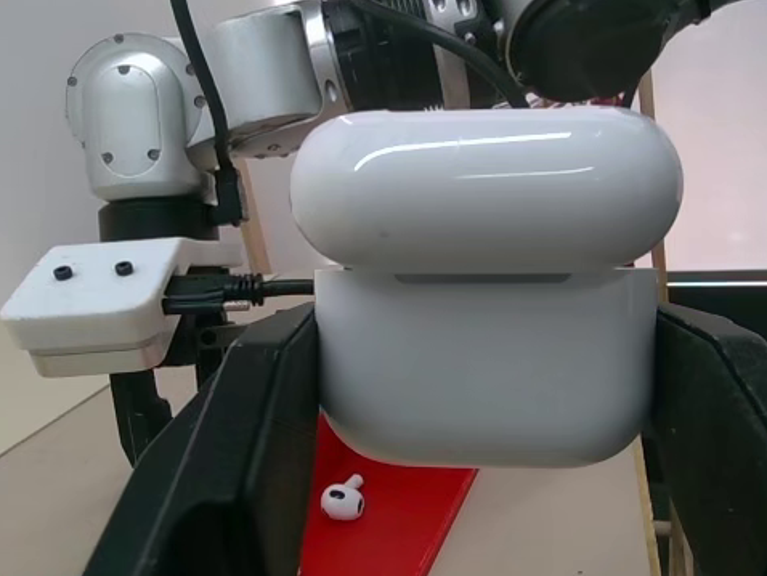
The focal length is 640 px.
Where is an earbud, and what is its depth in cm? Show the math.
Position in the image: (342, 501)
Edges: (321, 497), (361, 497)
Size in pixels = 361 - 321 = 40 px
Real size: about 1.6 cm
Distance from the camera = focal length * real size / size in pixels = 640 * 1.6 / 40 = 25.6 cm
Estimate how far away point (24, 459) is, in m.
0.373
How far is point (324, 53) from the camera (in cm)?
25.4
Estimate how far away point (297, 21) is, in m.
0.252
